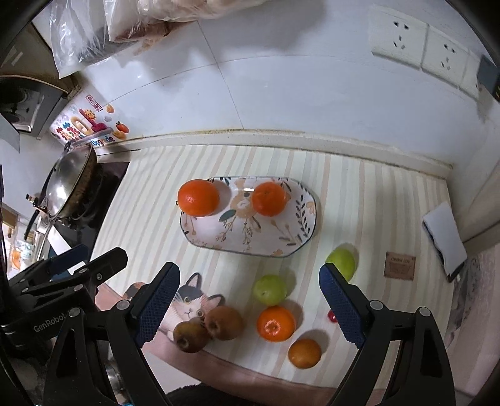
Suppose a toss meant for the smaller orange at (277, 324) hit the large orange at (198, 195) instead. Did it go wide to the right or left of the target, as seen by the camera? Left
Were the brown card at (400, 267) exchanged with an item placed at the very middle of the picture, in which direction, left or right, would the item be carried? Right
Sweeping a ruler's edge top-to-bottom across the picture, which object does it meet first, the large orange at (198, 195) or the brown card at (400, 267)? The large orange
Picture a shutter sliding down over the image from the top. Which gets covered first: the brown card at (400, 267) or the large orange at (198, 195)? The large orange
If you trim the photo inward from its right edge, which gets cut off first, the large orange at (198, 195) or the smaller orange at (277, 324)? The smaller orange
